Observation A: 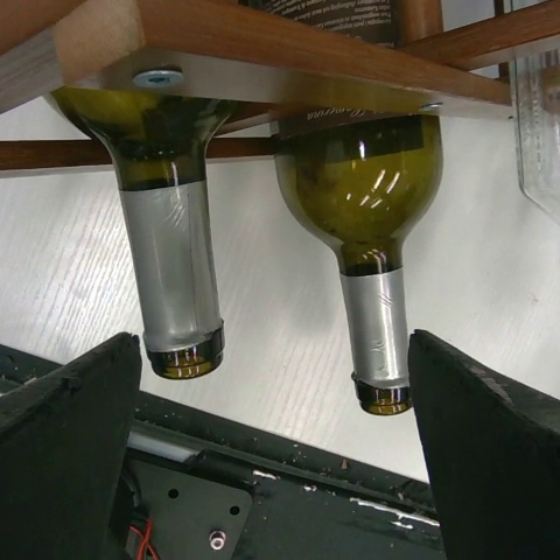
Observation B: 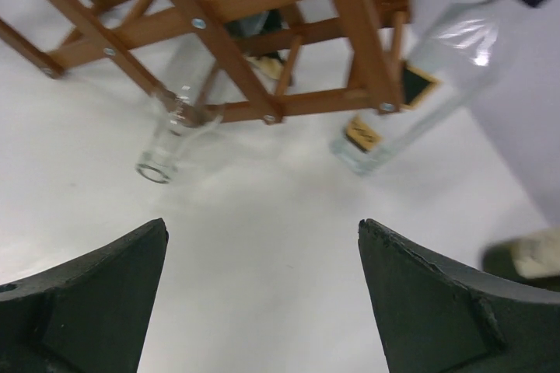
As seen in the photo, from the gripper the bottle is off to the right.
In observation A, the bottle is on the left.
